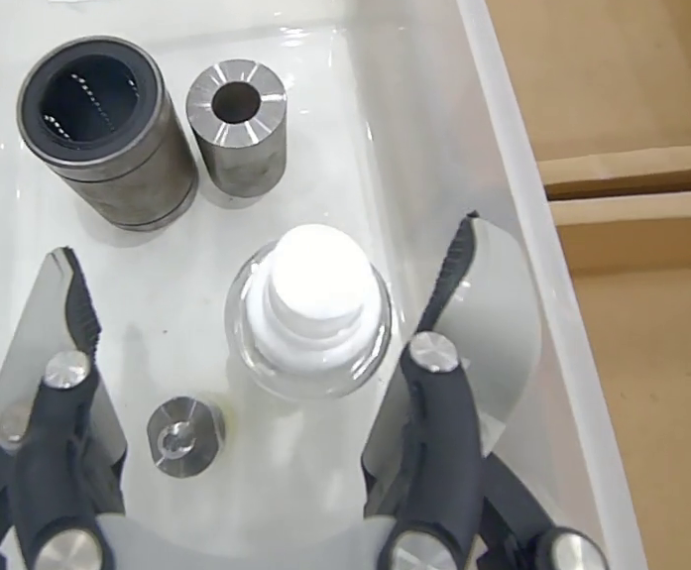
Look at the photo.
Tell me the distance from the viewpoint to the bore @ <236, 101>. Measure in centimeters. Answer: 17.3 cm
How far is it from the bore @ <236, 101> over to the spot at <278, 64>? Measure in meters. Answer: 0.069 m
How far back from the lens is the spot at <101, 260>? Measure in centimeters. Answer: 20.0 cm
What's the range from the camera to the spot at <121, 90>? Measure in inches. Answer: 6.4 in
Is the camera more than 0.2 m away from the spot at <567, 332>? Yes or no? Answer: no
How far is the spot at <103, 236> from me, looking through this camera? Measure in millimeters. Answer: 202 mm
